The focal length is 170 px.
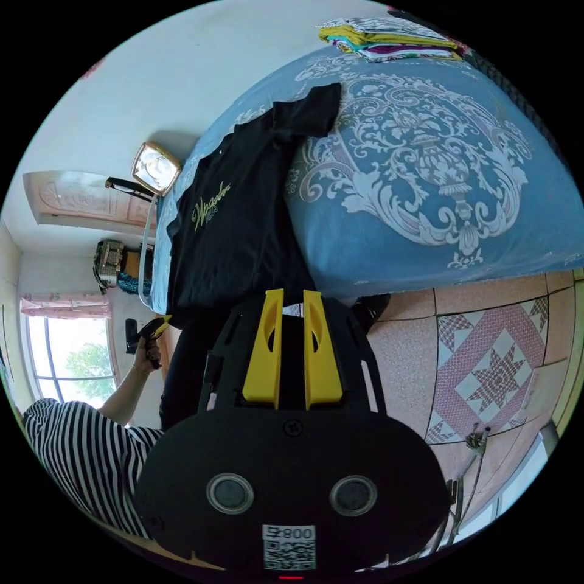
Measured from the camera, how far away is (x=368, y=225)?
0.551ft

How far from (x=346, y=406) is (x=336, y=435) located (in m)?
0.015

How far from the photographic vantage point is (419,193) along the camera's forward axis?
0.424 ft

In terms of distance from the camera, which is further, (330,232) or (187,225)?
(187,225)

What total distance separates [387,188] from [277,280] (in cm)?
18.8

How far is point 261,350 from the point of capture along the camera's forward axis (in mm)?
75

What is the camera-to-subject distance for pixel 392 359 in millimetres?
553

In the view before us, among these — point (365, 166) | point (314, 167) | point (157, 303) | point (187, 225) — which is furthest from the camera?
point (157, 303)

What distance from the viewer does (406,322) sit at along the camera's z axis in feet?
1.735

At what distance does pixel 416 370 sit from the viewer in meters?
0.495

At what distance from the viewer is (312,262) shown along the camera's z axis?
217 mm

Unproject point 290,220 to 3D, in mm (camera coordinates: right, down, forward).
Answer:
(-4, -109, 233)

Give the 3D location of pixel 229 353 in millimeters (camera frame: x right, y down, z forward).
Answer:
(-30, 27, 73)

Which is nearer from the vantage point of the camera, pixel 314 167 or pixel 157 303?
pixel 314 167

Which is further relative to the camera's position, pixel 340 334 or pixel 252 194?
pixel 252 194

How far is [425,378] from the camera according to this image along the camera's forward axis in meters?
0.470

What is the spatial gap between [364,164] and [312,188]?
8.0cm

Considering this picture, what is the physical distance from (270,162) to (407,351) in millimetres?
691

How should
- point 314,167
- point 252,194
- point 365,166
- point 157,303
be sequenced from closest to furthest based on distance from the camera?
1. point 365,166
2. point 314,167
3. point 252,194
4. point 157,303

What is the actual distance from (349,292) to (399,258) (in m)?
0.078

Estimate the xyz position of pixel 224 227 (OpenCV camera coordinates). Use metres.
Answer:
(-0.151, -0.151, 0.341)

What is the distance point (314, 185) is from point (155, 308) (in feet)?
3.374

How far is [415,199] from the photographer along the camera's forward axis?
13.3cm
